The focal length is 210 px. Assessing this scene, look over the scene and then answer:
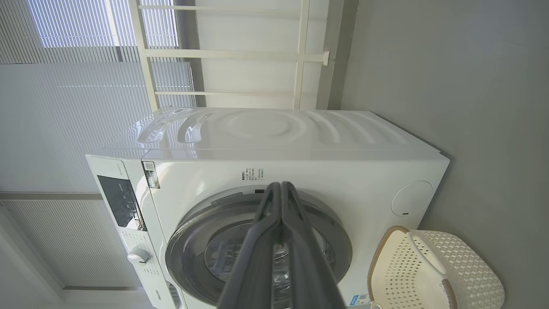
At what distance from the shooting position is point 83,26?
97.8cm

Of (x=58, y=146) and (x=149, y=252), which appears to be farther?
(x=58, y=146)

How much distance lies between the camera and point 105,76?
3.508 ft

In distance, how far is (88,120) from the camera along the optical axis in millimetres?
1148

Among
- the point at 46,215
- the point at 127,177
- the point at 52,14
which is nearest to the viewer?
the point at 127,177

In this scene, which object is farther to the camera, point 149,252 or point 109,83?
point 109,83

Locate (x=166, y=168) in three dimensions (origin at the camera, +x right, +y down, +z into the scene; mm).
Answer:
(-188, 32, 374)

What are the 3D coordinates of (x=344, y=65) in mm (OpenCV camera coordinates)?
(340, -408, 1006)

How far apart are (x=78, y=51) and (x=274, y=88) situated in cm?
99.4

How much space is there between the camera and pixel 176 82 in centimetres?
106.1

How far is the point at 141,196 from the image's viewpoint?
0.390 m

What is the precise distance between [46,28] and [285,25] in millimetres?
1160

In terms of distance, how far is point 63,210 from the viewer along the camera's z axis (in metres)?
1.392

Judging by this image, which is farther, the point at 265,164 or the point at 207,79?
the point at 207,79

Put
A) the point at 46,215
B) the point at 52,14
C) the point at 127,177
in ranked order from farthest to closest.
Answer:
the point at 46,215, the point at 52,14, the point at 127,177

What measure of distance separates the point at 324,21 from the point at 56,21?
1.289 metres

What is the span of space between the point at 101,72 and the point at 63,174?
2.379 ft

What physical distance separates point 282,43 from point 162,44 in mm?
570

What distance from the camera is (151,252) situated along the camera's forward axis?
1.482 feet

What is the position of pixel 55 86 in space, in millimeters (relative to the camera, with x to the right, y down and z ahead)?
(-1146, -341, 1070)

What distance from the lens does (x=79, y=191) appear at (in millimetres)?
1331

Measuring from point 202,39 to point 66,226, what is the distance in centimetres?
164.4

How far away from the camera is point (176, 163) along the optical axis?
14.69 inches
